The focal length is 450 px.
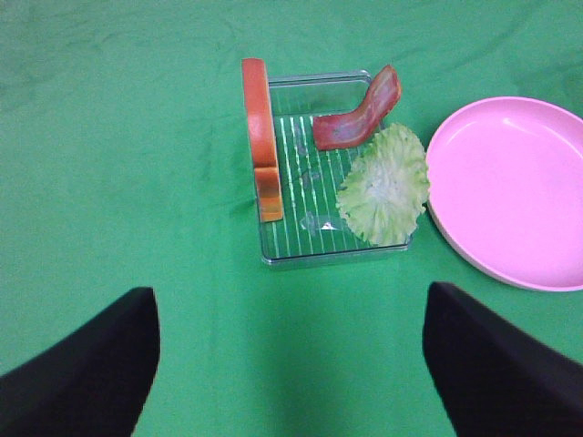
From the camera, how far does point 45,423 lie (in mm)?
67

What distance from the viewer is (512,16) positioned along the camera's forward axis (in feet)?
1.883

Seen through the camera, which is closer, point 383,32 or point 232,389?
point 232,389

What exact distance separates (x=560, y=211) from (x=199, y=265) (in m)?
0.363

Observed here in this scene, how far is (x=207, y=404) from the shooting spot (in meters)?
0.376

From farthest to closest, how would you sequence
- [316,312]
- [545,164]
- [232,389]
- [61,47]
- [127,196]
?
[61,47]
[545,164]
[127,196]
[316,312]
[232,389]

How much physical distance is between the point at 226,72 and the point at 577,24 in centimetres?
45.0

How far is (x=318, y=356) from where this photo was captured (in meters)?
0.395

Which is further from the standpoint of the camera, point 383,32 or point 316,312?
point 383,32

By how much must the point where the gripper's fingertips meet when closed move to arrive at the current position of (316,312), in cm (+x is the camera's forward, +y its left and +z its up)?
(28.9, -2.5, -7.2)

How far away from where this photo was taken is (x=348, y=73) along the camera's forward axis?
0.466m

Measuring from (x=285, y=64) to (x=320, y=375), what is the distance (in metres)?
0.337

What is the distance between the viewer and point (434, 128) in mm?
497

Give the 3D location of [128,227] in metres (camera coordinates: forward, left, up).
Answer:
(0.432, 0.154, -0.027)

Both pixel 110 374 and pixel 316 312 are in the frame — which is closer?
pixel 110 374

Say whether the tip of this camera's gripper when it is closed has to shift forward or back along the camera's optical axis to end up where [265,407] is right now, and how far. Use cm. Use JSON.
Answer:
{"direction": "forward", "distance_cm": 25.7}

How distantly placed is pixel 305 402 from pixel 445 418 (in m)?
0.119

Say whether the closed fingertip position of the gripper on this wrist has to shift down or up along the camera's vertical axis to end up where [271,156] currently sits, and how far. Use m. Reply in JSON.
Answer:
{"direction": "up", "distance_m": 0.065}

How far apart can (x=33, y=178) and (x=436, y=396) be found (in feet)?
1.399

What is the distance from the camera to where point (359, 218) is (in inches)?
17.37

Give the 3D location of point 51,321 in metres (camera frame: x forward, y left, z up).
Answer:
(0.394, 0.207, -0.107)

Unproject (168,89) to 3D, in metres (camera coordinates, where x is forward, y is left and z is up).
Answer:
(0.498, 0.133, 0.120)

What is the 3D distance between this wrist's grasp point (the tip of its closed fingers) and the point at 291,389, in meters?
0.294

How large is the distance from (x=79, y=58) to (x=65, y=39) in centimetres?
3.4

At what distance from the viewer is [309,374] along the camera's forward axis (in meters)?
0.389

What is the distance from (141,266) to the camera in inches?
16.43

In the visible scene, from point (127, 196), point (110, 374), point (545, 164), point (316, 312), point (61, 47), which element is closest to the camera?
point (110, 374)
